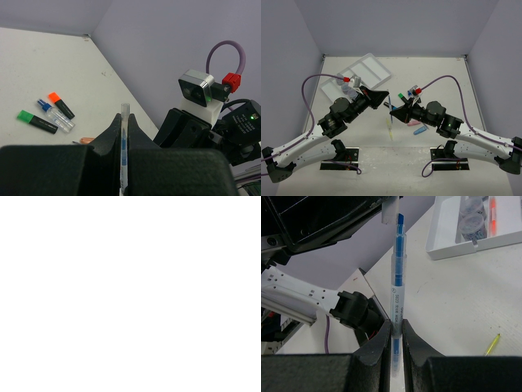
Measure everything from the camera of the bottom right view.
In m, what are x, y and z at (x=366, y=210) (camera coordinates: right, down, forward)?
(-0.014, -0.048, 0.105)

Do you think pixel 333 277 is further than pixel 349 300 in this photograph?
Yes

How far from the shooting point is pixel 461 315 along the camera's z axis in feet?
1.339

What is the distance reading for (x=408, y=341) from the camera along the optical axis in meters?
0.096

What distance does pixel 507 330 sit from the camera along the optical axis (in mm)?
338

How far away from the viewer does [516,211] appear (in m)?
0.442

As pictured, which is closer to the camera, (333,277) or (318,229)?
(318,229)

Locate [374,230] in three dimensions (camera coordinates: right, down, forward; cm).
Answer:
(-6.2, -23.9, 69.2)

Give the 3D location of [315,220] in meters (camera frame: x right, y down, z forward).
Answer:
(-0.048, -0.047, 0.118)

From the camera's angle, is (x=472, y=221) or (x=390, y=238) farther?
(x=390, y=238)

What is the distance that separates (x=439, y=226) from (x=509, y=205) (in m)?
0.202

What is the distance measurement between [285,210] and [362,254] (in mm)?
617

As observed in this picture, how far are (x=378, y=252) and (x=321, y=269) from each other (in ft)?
0.749

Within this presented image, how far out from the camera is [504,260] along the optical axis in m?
0.407

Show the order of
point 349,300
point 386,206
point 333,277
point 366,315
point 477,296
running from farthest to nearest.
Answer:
point 333,277 → point 366,315 → point 349,300 → point 477,296 → point 386,206

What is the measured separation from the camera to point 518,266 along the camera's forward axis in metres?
0.382

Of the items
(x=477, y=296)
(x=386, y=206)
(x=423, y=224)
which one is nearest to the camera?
(x=386, y=206)

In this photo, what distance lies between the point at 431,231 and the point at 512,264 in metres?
0.259

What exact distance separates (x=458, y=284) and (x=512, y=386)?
451mm

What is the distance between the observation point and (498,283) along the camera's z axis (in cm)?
39.1

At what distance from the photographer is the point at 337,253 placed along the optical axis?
68.6cm

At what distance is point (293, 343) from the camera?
0.791 metres
